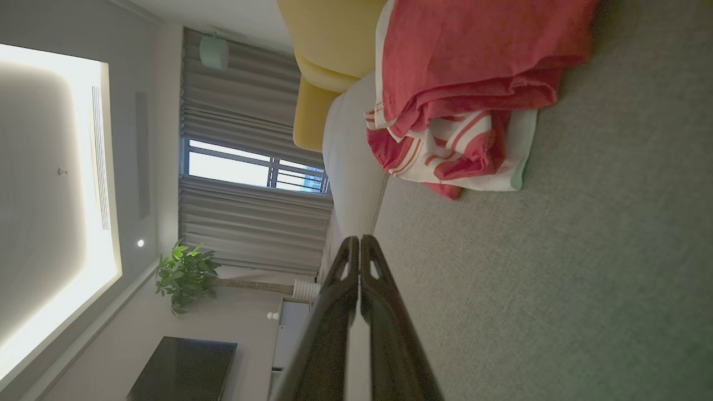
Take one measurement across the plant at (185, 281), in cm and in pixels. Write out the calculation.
True size: about 70.7 cm
Opposite edges: (182, 313), (189, 251)
Size in pixels = sqrt((189 - 182)^2 + (313 - 251)^2) = 62 px
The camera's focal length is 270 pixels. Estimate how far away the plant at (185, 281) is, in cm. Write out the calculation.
Depth = focal length * true size / size in pixels = 270 * 70.7 / 62 = 307.9 cm
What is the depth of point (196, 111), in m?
3.276
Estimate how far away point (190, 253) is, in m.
3.249
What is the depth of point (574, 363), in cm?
11.5
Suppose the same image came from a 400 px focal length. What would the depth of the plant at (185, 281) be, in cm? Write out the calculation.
Depth = focal length * true size / size in pixels = 400 * 70.7 / 62 = 456.1 cm
